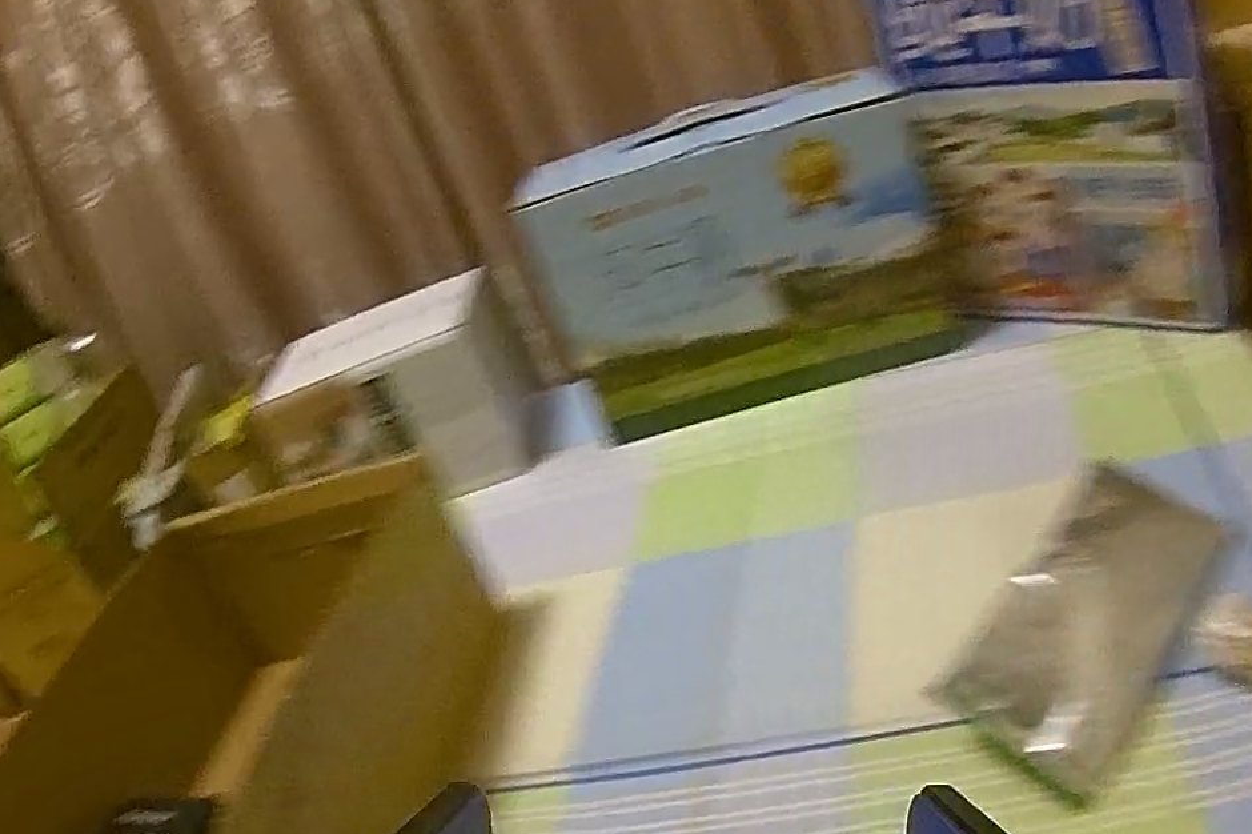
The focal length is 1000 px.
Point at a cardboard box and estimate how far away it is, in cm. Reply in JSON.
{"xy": [735, 255], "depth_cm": 66.1}
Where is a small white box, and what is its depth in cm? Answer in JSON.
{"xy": [438, 356], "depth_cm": 69.5}
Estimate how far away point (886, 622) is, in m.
0.512
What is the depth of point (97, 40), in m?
1.364
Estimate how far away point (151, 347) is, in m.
1.746
